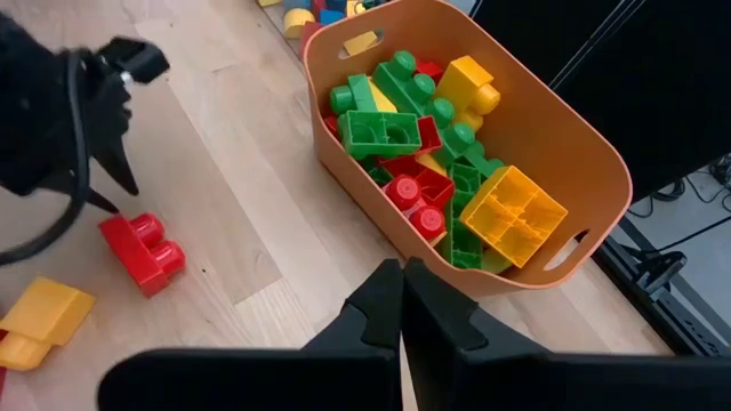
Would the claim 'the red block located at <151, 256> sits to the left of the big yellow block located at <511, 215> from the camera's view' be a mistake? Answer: No
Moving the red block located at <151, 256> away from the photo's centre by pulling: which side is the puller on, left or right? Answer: Left
